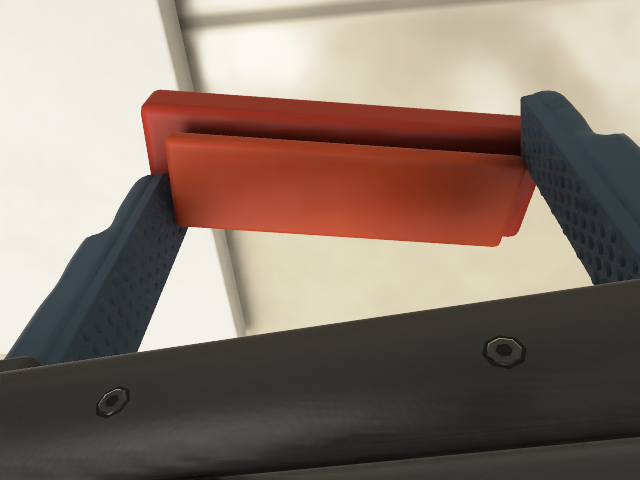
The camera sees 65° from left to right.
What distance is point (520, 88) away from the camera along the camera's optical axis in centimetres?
36.8

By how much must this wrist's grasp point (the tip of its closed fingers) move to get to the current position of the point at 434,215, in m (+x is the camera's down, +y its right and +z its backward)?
(0.015, 0.028, 0.003)

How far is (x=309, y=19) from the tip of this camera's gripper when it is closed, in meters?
0.23

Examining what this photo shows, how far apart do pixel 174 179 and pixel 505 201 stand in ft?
0.31

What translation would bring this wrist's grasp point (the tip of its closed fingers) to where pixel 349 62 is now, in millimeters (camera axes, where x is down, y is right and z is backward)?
(-105, 16, -211)

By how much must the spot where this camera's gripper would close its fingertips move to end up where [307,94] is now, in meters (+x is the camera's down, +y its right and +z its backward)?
(-0.087, -0.015, -0.227)

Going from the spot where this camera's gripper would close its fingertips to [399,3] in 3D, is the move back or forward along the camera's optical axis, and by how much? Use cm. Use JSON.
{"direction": "forward", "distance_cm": 18.6}

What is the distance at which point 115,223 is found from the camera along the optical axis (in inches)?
5.30

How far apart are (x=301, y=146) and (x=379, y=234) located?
0.120ft

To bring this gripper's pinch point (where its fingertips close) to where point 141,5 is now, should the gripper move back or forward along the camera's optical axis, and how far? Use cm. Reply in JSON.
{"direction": "forward", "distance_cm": 16.1}

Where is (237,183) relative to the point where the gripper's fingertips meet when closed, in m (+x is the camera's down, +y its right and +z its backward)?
(0.006, -0.029, 0.008)

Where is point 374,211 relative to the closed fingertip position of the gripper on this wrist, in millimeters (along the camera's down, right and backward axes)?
(14, 10, 4)

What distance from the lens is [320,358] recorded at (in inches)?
2.52

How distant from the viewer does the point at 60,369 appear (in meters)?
0.07

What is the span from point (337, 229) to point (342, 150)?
2.6 centimetres

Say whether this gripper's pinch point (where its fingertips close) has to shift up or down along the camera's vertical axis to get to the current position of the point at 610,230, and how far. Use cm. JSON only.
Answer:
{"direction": "down", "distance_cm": 2.1}

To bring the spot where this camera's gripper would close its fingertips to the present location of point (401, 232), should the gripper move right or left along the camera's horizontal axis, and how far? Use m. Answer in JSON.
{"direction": "right", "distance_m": 0.019}

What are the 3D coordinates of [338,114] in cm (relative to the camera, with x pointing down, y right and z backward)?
(-3.6, 0.5, -14.5)

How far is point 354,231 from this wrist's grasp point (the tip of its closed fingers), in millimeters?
20

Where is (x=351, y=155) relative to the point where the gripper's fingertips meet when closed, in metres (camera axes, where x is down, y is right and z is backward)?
(-0.001, 0.003, 0.014)
